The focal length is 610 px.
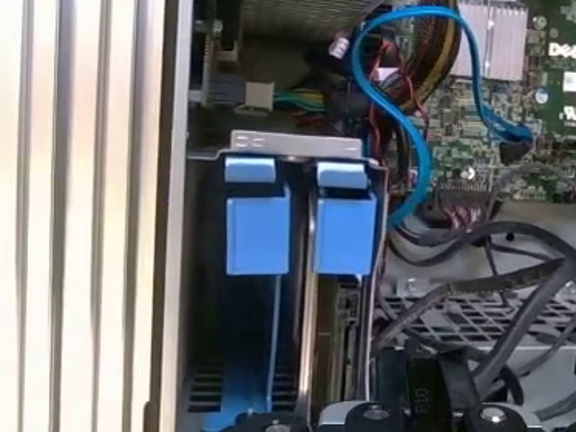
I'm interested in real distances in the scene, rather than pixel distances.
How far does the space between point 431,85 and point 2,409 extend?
288 mm

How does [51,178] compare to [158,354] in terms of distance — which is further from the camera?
[51,178]

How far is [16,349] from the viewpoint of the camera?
0.356 metres

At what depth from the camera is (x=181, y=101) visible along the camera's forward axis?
18.7 cm

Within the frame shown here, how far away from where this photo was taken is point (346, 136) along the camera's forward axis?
0.292 m

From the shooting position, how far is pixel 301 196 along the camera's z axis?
224 mm

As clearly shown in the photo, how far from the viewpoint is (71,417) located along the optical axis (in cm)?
36.2

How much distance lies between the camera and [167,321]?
0.648 ft

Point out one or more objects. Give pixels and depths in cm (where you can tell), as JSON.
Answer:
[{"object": "disk", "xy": [342, 222], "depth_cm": 21.0}, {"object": "blue data cable", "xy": [386, 104]}, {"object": "dark cables", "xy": [541, 273]}]

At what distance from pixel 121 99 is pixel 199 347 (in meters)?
0.141

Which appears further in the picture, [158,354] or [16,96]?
[16,96]

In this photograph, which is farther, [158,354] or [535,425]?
[158,354]

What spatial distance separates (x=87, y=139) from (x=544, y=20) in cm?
26.9

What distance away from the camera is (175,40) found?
18.3 cm

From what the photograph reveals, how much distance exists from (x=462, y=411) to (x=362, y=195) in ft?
0.350

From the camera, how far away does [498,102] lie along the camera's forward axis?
34.7 centimetres

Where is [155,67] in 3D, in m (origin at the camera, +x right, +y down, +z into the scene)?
(-0.072, -0.082, 0.344)

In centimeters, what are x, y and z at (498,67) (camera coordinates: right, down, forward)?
(12.1, -8.6, 33.7)
